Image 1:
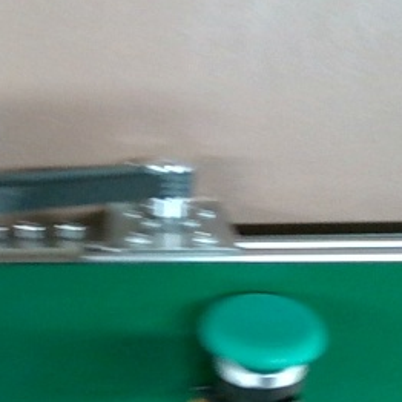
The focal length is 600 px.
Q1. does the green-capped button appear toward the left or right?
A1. right

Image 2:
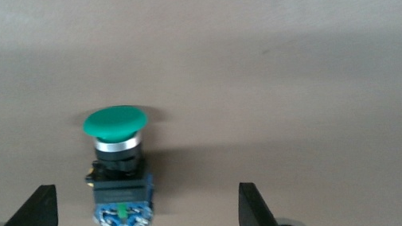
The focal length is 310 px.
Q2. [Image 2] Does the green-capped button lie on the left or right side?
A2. left

